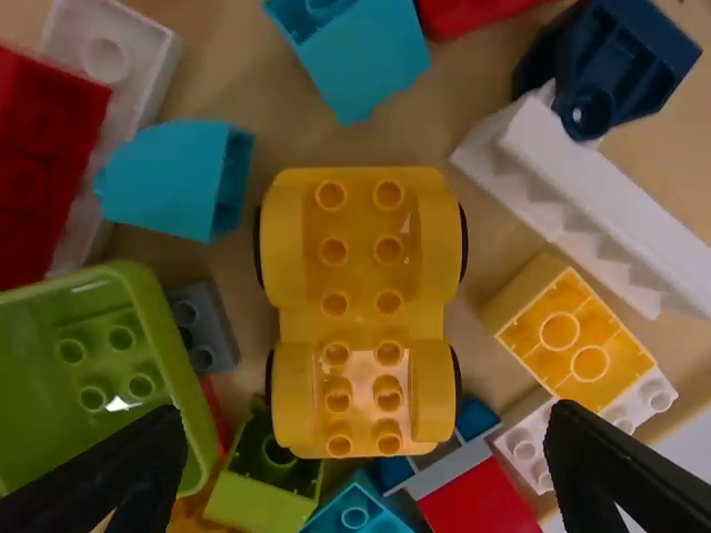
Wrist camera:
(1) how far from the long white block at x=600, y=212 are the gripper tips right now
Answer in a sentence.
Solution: The distance from the fingertips to the long white block at x=600, y=212 is 8.3 cm.
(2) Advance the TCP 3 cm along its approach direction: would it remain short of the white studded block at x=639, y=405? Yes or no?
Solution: yes
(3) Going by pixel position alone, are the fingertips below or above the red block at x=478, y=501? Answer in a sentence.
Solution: The fingertips appear above the red block at x=478, y=501 in the shot.
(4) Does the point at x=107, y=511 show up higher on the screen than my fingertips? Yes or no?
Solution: No.
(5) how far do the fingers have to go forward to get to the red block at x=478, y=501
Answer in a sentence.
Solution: In the pointing direction, the distance still to close between the jaws and the red block at x=478, y=501 is 3.0 cm.
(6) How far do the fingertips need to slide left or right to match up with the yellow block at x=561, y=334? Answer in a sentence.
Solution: Seen from the wrist camera, the yellow block at x=561, y=334 is offset from the fingertips by 6.4 cm to the right.
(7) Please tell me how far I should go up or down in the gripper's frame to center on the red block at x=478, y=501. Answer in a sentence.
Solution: The TCP, moving up or down in the gripper's frame to center on the red block at x=478, y=501, needs to go 6.6 cm down.
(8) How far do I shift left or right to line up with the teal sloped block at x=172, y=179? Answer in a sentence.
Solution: The side-to-side move that centers the gripper on the teal sloped block at x=172, y=179 is 5.2 cm to the left.
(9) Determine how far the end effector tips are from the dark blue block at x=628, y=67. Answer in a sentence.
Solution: The dark blue block at x=628, y=67 sits 11.4 cm from the gripper's fingertips.
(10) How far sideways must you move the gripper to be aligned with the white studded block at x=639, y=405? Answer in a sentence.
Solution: I need to move sideways to line up with the white studded block at x=639, y=405, and the move is 10.2 cm to the right.
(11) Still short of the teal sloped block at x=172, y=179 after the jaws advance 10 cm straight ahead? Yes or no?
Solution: no
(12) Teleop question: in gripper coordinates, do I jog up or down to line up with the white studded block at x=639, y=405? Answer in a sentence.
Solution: For pointing at the white studded block at x=639, y=405, the required vertical shift in gripper coordinates is down.
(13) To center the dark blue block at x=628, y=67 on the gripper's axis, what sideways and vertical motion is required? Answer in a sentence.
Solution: In the end effector's frame, pointing the fingers straight at the dark blue block at x=628, y=67 calls for a shift of 7.0 cm to the right and 7.1 cm up.
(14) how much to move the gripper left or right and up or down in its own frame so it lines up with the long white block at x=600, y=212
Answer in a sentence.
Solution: To center the long white block at x=600, y=212 on the tool axis, the gripper moves 6.3 cm to the right and 3.6 cm up.
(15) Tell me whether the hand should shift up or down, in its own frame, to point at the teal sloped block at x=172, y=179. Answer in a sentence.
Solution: For pointing at the teal sloped block at x=172, y=179, the required vertical shift in the gripper's own frame is up.
